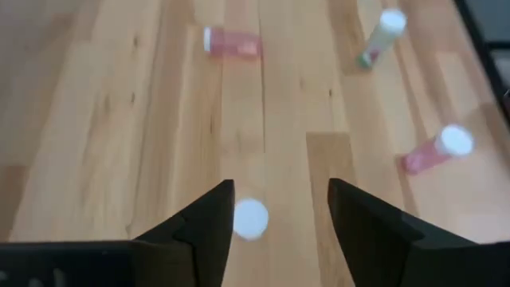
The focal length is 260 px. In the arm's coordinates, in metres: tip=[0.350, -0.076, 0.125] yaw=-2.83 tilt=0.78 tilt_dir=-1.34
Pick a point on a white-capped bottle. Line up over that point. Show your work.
White-capped bottle: pixel (251, 217)
Where the gripper would land: (265, 217)
Gap right in the image ~ -0.009 m
Gap up in the image ~ 0.000 m
Image right, in the arm's axes = (cos(yaw), sin(yaw)) = (cos(-2.83), sin(-2.83)) = (-0.952, -0.307)
Image up, in the arm's axes = (-sin(yaw), cos(yaw)) = (0.307, -0.952)
Move = gap right * image right + gap up * image up = -0.009 * (-0.952, -0.307) + 0.000 * (0.307, -0.952) = (0.009, 0.003) m
Target = tip + move = (0.350, -0.076) + (0.009, 0.003) = (0.359, -0.073) m
Distance to move = sqrt(0.009**2 + 0.003**2) = 0.009 m
Already lined up (within 0.02 m)? 0.009 < 0.02, so yes
